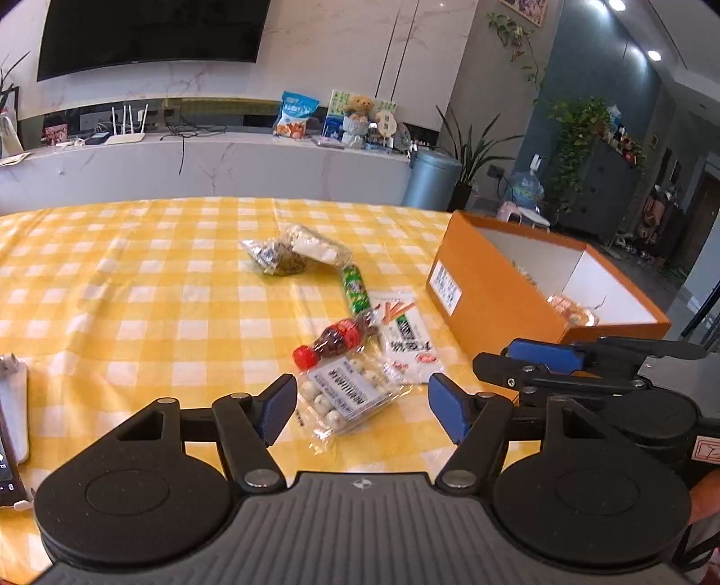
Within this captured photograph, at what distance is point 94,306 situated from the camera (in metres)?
0.266

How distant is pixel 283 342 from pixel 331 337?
50 millimetres

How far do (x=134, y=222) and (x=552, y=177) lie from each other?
284.4 centimetres

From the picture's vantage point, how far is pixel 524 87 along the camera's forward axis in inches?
71.53

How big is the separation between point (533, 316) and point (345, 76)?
1743mm

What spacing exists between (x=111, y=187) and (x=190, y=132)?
466 mm

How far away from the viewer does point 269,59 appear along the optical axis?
1301mm

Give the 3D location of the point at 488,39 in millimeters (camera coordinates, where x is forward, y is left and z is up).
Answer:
(1545, -814, 1681)

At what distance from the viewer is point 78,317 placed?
0.246m

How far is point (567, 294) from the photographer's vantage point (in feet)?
1.687

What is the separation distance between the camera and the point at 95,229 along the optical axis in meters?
0.375

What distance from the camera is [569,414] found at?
0.080 metres

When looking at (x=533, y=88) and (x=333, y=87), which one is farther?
(x=533, y=88)

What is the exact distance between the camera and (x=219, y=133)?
1.397m

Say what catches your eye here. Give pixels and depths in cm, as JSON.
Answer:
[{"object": "yellow-checked table", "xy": [134, 293], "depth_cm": 30.3}, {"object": "box", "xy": [490, 288], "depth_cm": 31.4}]

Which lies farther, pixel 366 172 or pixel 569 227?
pixel 569 227

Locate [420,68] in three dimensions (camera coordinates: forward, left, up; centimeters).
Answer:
(157.4, -34.3, 134.6)

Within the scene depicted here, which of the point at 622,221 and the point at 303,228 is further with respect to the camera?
the point at 622,221
